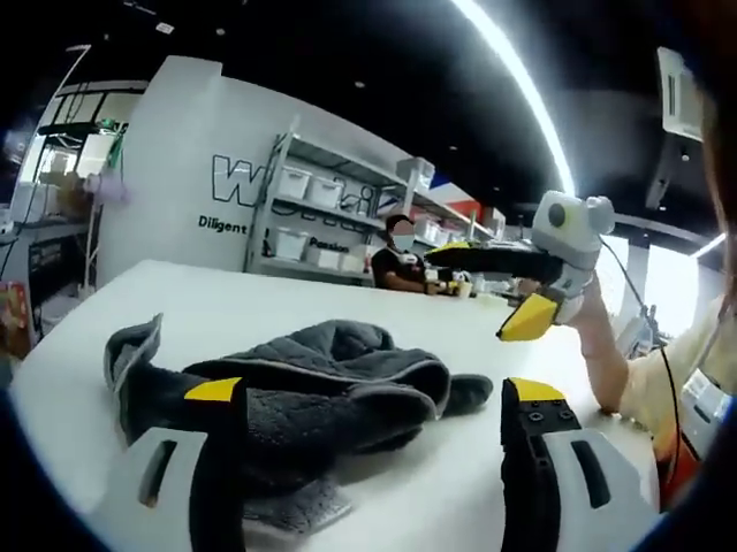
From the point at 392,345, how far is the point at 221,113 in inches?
108.92

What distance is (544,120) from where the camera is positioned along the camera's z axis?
153.7cm

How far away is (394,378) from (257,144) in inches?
108.02

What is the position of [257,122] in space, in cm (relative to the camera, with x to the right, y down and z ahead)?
(-124.9, -165.8, 203.9)

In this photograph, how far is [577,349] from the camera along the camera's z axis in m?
0.677

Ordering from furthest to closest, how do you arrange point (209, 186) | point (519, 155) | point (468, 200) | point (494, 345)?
point (468, 200), point (519, 155), point (209, 186), point (494, 345)

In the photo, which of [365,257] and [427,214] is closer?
[365,257]

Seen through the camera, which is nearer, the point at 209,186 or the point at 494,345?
the point at 494,345

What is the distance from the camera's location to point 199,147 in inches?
67.48

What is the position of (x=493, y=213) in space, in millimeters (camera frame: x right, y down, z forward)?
(2710, -1409, 4902)

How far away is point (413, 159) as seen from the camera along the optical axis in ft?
9.368

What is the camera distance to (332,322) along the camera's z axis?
277 millimetres

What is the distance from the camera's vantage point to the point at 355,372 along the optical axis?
195mm

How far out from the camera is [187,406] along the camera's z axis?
0.062 meters

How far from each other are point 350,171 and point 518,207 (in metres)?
4.313

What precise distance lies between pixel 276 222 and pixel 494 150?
311.7 centimetres

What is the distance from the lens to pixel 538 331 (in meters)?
0.129

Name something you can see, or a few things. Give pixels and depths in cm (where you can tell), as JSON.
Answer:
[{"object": "table", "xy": [462, 483]}, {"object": "grey towel", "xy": [311, 390], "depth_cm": 15.5}]
